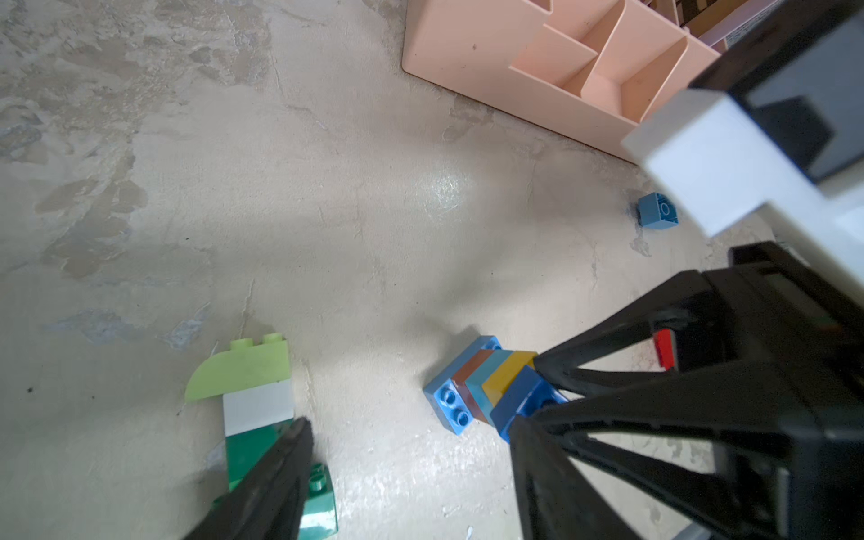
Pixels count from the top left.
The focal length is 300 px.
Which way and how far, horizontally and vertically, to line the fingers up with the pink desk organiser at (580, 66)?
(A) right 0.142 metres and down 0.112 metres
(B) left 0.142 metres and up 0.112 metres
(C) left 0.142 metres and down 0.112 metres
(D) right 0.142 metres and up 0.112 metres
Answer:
D
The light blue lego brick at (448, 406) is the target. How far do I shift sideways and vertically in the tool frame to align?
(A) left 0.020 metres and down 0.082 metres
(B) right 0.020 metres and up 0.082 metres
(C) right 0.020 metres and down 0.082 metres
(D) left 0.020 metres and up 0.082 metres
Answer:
C
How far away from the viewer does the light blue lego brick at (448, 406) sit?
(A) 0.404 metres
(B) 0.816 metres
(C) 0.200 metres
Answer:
C
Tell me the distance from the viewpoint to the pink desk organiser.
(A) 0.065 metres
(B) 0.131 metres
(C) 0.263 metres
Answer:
C
